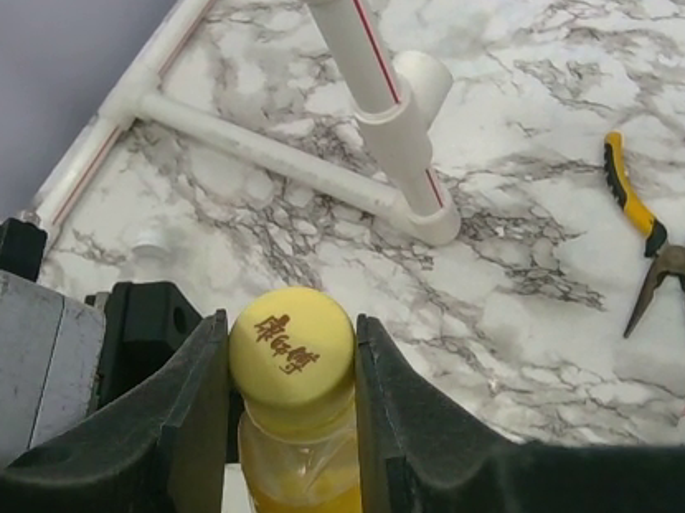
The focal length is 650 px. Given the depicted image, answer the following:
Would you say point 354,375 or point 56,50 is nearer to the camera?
point 354,375

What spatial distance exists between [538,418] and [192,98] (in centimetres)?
45.0

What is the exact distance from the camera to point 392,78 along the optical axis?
32.1 centimetres

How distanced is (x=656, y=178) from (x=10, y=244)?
1.439 feet

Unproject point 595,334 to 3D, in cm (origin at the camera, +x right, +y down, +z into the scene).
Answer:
(16.6, 5.1, 42.9)

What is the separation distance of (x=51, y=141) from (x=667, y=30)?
617 mm

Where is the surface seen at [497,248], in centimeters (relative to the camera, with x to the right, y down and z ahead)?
(11.3, -0.6, 47.6)

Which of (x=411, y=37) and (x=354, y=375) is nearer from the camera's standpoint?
(x=354, y=375)

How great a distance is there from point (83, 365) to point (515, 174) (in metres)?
0.425

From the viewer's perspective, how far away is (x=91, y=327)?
123 millimetres

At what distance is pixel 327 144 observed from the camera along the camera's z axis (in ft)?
1.861

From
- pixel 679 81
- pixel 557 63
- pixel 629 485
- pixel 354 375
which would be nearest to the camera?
pixel 629 485

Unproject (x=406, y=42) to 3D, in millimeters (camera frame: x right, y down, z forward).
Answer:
(58, -194, 583)

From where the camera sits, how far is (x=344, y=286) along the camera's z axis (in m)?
0.507

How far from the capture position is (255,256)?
54.8 centimetres

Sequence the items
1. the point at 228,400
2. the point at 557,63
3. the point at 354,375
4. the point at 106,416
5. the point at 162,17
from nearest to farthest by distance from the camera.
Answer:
the point at 106,416, the point at 228,400, the point at 354,375, the point at 557,63, the point at 162,17

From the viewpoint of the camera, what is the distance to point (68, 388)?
0.114 meters

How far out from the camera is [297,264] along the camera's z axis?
53.0cm

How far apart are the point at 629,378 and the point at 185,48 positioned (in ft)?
1.754

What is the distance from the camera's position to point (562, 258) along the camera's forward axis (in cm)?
45.7

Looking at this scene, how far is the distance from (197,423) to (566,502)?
64 mm

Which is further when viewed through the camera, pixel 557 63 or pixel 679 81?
pixel 557 63

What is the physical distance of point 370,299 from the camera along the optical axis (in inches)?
19.49
